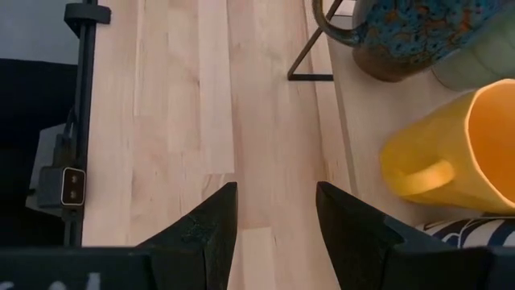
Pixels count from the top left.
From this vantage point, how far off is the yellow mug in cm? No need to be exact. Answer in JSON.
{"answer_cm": 17}
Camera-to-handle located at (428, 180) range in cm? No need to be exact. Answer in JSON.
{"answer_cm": 17}
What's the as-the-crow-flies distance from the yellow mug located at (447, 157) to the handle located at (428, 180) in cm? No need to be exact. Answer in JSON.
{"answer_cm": 2}
